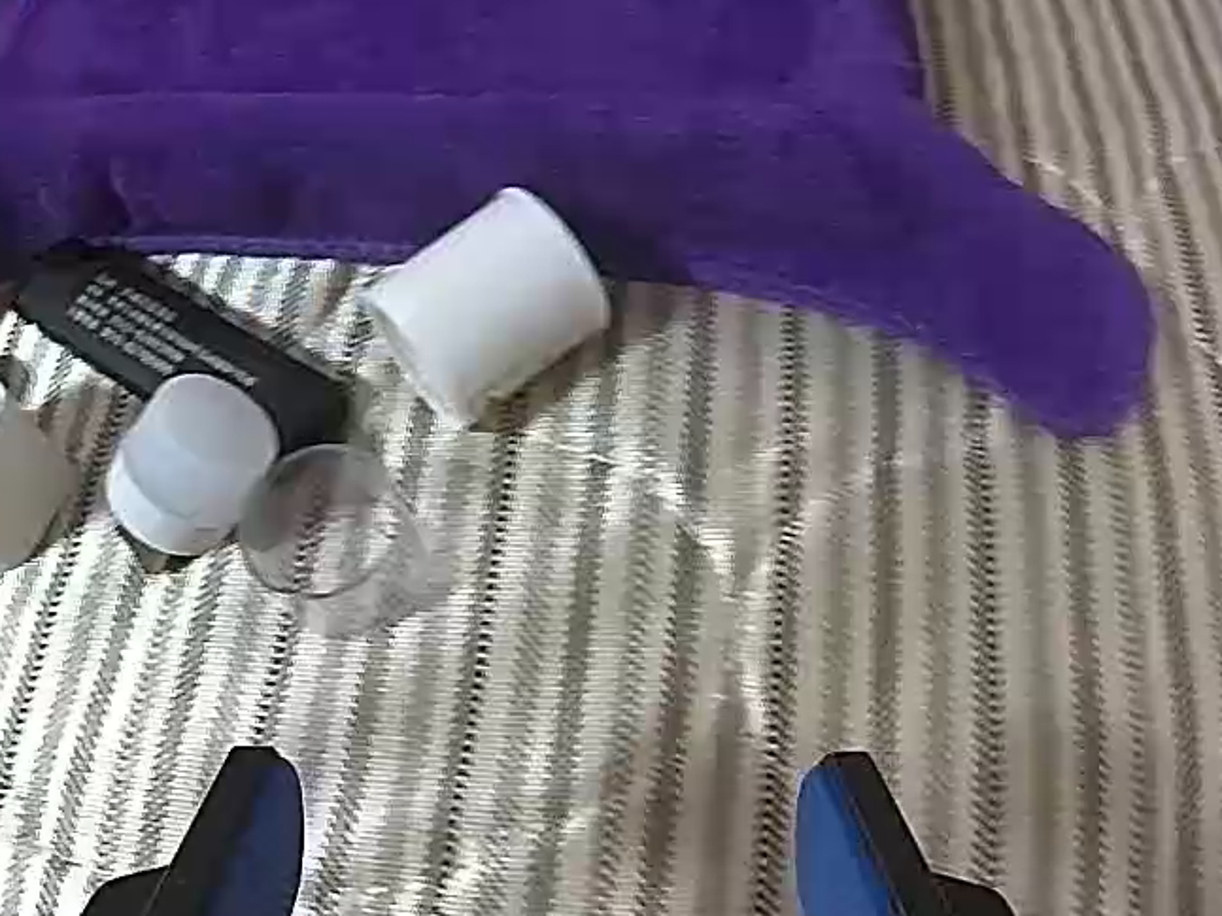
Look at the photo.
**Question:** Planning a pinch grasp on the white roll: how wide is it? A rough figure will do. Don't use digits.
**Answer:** three centimetres

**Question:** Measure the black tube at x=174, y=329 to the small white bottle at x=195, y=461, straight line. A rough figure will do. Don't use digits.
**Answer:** four centimetres

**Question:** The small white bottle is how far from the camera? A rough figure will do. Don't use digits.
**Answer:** seventeen centimetres

